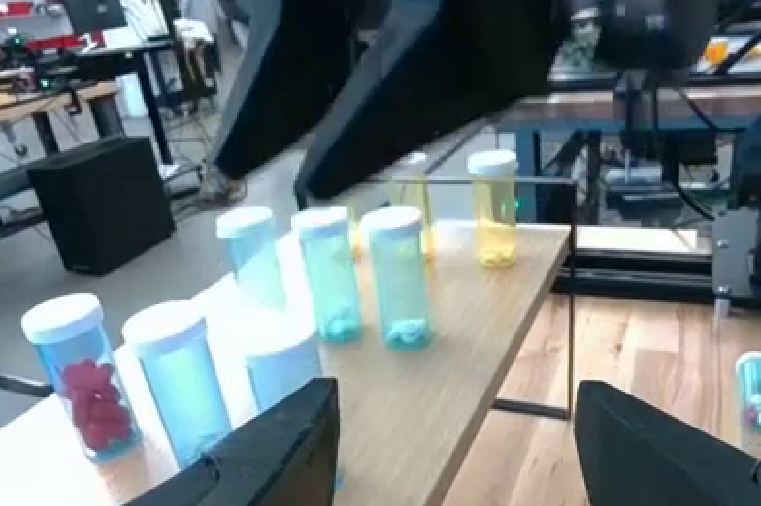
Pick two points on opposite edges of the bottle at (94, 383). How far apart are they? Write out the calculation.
Real span: about 6.3 cm
Edges: (53, 299), (127, 449)
Span in pixels = sqrt((127 - 53)^2 + (449 - 299)^2) = 167 px
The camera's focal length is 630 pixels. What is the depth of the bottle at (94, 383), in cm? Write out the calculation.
Distance = focal length * real span / span in pixels = 630 * 6.3 / 167 = 23.8 cm
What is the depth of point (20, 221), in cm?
318.6
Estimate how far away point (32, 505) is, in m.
0.22
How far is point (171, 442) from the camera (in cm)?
22.2
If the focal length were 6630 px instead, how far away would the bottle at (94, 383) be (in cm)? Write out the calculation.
Distance = focal length * real span / span in pixels = 6630 * 6.3 / 167 = 250.1 cm
